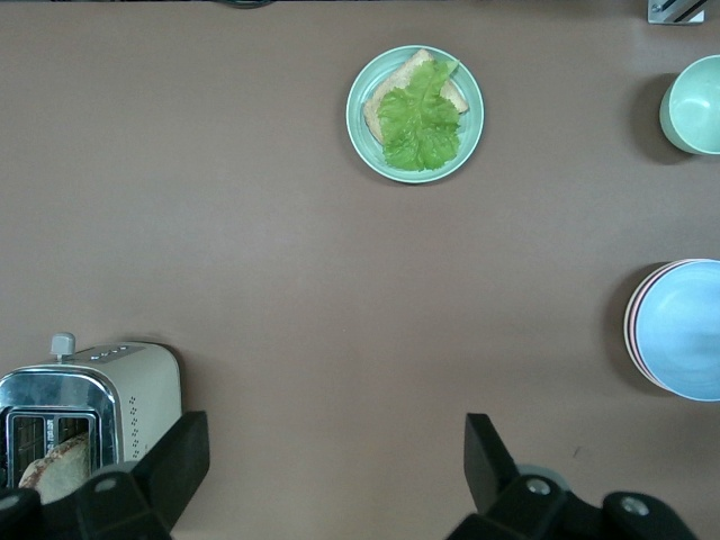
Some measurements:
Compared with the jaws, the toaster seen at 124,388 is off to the left.
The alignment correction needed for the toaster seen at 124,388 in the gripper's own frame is 27.4 cm left and 10.3 cm down.
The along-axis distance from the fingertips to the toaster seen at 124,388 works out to 34.1 cm.
